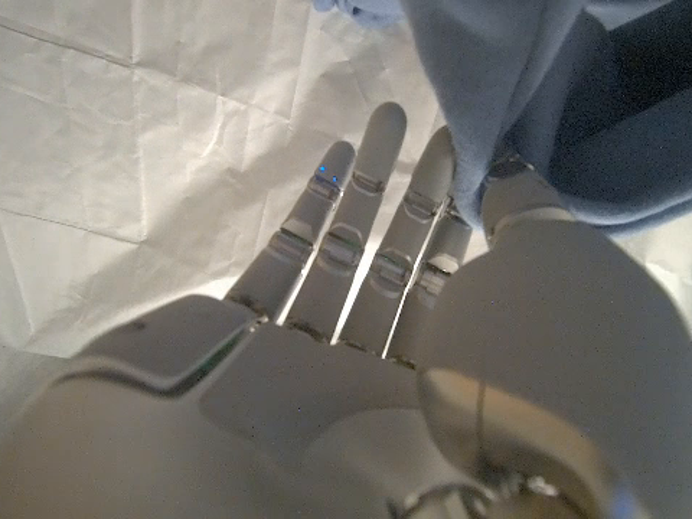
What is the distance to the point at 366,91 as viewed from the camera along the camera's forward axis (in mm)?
536

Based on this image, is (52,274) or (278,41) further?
(52,274)

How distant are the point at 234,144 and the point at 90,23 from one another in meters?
0.237

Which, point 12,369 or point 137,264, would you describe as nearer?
point 137,264

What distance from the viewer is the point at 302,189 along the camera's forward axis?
0.570m

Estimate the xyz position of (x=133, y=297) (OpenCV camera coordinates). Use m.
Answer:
(-0.436, 0.076, 0.711)

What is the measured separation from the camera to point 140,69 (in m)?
0.550

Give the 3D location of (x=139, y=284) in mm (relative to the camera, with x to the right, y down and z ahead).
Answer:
(-418, 50, 701)

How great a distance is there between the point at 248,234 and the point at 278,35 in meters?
0.303

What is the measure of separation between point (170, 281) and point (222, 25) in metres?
0.432

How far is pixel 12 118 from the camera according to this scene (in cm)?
59.8

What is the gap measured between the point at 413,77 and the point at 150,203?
1.730ft

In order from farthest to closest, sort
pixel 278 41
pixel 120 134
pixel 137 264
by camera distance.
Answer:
1. pixel 137 264
2. pixel 120 134
3. pixel 278 41

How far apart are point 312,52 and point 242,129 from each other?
0.165 m

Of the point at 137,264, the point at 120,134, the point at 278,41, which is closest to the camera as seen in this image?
the point at 278,41

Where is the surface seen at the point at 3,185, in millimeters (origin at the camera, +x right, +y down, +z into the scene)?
(-616, -122, 653)

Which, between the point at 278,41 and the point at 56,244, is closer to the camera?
the point at 278,41

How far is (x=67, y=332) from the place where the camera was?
0.790m

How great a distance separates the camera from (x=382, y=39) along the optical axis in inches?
20.59

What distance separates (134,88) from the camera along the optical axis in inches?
22.16

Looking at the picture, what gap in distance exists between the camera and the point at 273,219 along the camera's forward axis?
0.592 metres

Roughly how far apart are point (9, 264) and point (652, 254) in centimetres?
132.0

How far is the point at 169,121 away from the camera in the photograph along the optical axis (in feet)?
1.909
